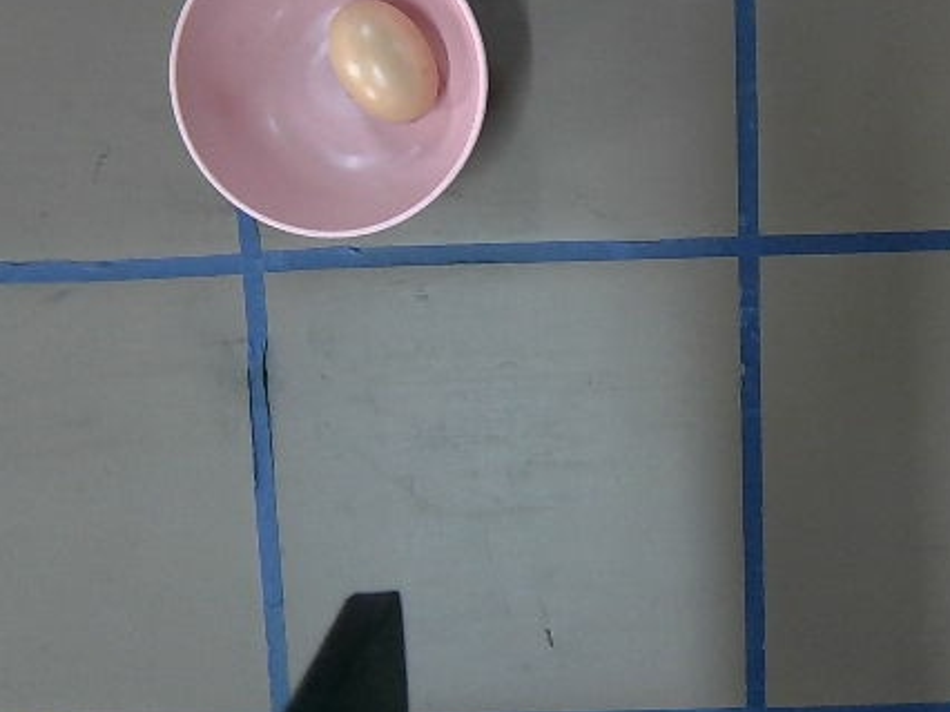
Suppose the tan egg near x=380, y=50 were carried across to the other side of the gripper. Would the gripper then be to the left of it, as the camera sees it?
yes

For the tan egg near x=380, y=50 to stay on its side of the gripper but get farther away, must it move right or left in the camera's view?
left

